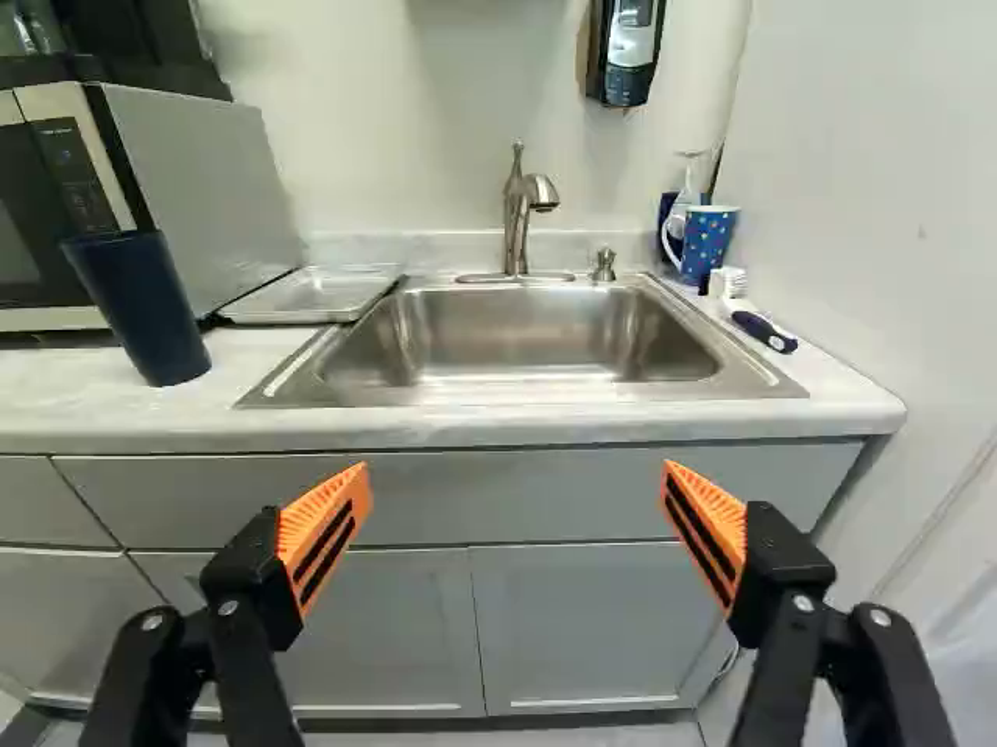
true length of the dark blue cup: 172 mm.
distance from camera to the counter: 416 mm.
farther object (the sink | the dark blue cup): The sink.
